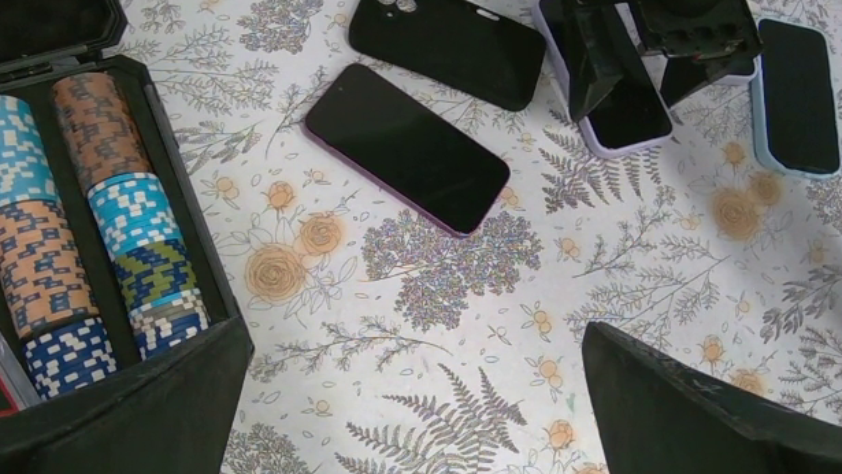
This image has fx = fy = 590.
required lateral move for the purple phone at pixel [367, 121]: left
the black phone case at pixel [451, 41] horizontal side vs hand: right
forward gap from fingertips along the approach axis to the purple phone (inches): 11
the black phone case forward distance from tips along the approach axis (inches): 14
